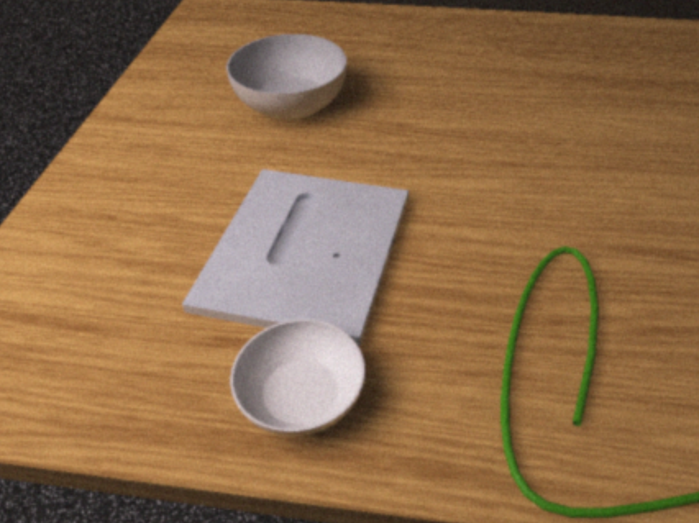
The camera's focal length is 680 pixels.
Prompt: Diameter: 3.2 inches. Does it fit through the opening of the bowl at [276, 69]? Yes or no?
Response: Yes

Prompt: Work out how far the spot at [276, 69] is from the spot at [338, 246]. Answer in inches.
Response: 13.2

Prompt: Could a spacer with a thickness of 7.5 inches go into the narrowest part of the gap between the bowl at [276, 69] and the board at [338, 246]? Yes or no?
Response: No

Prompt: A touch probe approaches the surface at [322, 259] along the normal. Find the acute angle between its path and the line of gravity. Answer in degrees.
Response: 0

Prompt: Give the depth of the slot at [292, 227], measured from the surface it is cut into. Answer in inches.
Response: 0.3

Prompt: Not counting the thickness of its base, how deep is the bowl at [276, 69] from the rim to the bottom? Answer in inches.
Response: 1.9

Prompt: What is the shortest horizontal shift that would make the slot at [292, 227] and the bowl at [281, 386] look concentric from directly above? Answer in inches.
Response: 7.1

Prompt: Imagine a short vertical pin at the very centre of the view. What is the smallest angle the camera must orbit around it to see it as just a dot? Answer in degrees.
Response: 44

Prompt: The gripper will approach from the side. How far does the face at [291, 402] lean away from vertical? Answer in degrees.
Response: 90

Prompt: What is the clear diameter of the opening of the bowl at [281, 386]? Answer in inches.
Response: 3.8

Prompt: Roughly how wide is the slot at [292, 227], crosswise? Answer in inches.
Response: 0.9

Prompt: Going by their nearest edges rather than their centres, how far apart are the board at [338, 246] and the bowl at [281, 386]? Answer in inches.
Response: 0.4

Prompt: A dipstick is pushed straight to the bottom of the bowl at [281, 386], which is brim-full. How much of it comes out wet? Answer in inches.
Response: 1.0

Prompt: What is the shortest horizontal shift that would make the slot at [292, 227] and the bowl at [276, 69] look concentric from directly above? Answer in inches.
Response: 9.6

